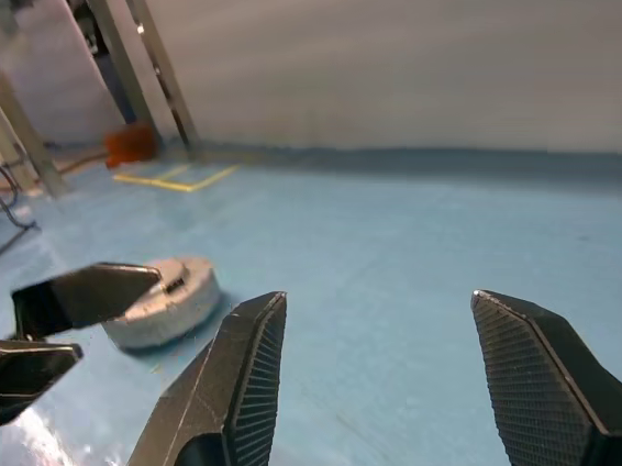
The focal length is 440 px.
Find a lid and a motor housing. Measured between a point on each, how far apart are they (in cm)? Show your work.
Lid: at (174, 284), depth ≈ 35.1 cm
Motor housing: at (165, 307), depth ≈ 33.1 cm
Gap in the image plane ≈ 1.6 cm
Depth gap = 35.1 − 33.1 = 2.0 cm
Total distance = √(gap in the image plane² + depth gap²) = √(1.6² + 2.0²) = 2.6 cm
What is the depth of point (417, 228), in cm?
43.5
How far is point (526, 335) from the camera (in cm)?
7.8
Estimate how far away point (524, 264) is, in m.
0.344
